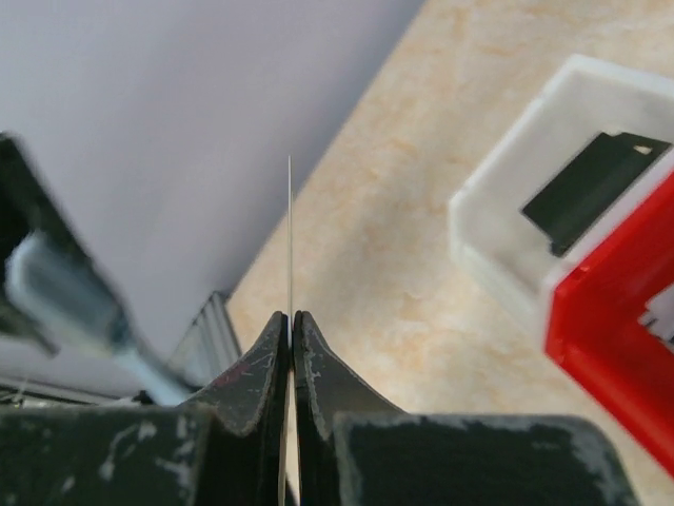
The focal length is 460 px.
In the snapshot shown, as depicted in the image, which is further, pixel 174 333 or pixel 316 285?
pixel 174 333

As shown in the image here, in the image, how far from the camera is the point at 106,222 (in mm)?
689

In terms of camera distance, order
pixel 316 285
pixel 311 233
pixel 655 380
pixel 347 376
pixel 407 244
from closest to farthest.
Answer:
pixel 347 376 → pixel 655 380 → pixel 407 244 → pixel 316 285 → pixel 311 233

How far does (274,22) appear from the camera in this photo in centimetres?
64.3

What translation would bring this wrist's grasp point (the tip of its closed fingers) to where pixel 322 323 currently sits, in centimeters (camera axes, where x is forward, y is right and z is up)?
(42.4, -0.4, -6.6)

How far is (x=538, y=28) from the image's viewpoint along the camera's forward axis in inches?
19.21

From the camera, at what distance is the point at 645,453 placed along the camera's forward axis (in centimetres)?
29.7

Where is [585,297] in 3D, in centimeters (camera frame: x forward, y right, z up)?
(29.3, 15.4, -2.8)

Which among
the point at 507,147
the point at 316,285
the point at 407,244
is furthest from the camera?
the point at 316,285

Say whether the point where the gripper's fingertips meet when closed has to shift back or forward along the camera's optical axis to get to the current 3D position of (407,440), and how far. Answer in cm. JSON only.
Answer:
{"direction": "back", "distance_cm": 11.6}

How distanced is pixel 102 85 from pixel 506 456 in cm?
69.5

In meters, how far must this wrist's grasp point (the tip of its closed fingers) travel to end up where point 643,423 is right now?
0.231

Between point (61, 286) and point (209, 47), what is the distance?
48.4cm

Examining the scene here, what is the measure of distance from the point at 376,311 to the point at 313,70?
40.0 cm

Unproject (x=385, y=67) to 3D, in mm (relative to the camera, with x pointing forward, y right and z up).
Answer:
(676, 71, 272)

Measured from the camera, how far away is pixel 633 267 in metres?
0.293

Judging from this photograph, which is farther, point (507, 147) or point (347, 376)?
point (507, 147)

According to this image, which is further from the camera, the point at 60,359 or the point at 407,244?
the point at 60,359

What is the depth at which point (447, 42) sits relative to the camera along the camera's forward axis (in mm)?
590

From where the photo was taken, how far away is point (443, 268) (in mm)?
465

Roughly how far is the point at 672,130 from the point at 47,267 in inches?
16.15

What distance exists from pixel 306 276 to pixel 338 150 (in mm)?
201

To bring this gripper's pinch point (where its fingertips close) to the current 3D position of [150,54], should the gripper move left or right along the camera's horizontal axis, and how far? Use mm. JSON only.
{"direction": "left", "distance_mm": 240}

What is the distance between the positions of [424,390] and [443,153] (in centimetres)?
26.1

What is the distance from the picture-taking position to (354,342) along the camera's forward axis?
51.8 cm

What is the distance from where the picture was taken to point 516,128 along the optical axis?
362 mm

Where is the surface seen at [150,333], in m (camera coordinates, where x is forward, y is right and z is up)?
(0.822, -0.348, -0.150)
